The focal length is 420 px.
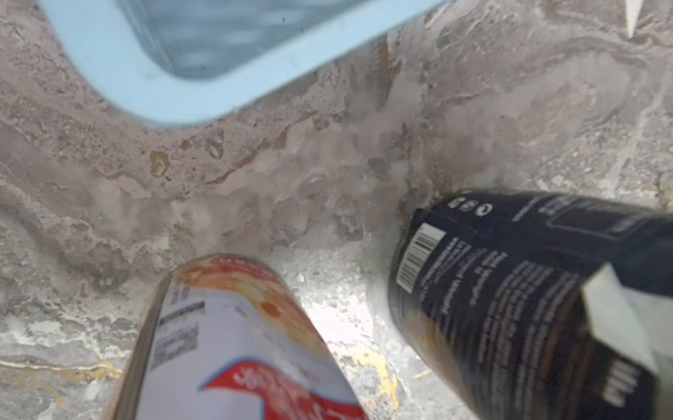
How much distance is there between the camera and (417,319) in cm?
15.2

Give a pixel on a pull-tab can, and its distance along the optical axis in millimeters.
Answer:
(589, 320), 97 millimeters

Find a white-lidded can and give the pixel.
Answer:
(235, 353)

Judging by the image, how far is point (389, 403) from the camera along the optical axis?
183 millimetres

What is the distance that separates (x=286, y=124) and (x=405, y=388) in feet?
0.374

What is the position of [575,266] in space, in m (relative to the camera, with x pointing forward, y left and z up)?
(0.107, -0.053, -0.012)

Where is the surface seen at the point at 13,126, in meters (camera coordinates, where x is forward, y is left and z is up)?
(0.127, 0.109, 0.026)

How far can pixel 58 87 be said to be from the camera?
0.130 m

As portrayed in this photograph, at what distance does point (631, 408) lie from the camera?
84mm

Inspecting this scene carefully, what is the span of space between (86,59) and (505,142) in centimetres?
15.7

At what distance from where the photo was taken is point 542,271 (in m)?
0.114

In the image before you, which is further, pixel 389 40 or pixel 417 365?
pixel 417 365

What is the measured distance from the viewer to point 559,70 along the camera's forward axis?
0.182m

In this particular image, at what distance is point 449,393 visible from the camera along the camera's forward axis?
19.1cm

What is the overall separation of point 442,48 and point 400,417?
14.1 centimetres

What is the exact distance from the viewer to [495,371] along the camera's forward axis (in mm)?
115

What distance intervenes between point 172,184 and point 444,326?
100mm

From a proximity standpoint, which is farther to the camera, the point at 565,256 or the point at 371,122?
the point at 371,122

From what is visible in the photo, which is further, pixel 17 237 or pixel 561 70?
pixel 561 70
